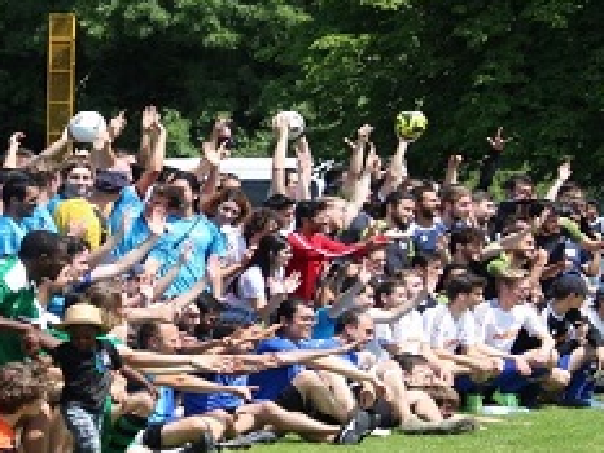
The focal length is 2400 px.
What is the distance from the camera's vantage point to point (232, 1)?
56.7m

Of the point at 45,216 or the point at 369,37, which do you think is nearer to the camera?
the point at 45,216

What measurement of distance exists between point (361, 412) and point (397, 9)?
2524 cm

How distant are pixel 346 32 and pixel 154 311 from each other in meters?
29.4

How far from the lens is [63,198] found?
17.8 meters

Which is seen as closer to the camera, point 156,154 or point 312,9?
point 156,154

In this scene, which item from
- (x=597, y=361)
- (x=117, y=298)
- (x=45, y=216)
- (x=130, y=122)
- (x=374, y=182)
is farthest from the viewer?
(x=130, y=122)

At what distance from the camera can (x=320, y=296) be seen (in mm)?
18302

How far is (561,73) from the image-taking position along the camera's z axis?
1612 inches

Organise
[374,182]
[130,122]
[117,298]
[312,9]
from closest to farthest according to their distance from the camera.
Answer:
[117,298], [374,182], [312,9], [130,122]

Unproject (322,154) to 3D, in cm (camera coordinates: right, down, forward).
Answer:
(40, -140, 4624)

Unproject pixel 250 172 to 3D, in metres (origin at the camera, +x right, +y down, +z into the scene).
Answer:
(-0.92, -0.97, 42.73)

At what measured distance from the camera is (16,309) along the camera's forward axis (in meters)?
13.5

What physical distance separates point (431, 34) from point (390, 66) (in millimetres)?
994

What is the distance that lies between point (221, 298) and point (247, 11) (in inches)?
1530

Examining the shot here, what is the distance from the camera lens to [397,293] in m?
18.3

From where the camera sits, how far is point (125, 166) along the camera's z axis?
1948cm

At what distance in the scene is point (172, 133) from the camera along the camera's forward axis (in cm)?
5632

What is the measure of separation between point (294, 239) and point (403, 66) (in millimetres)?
24697

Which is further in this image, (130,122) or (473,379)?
(130,122)

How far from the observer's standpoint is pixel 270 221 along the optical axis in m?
18.5

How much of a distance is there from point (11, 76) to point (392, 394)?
147 ft

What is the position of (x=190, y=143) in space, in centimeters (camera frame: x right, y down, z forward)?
(-266, -198, 5721)
